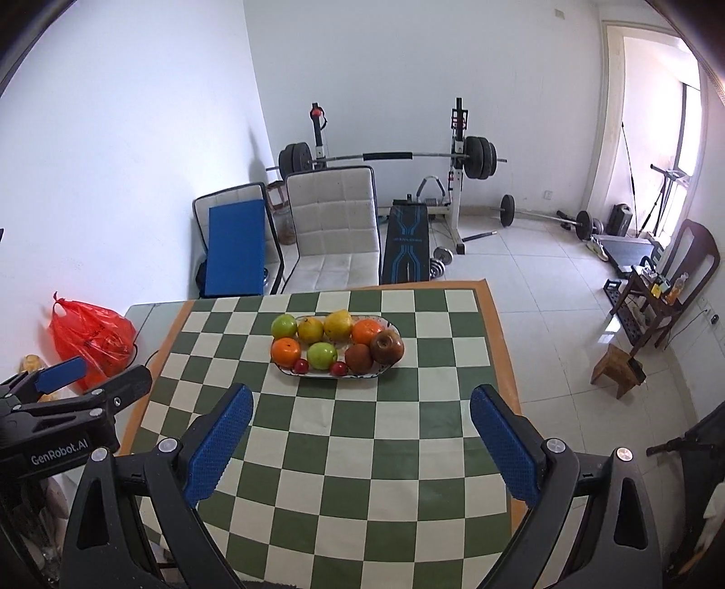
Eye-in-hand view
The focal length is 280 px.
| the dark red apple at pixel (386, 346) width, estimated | 2.4 inches |
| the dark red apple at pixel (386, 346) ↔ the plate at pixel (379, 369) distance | 2.4 inches |
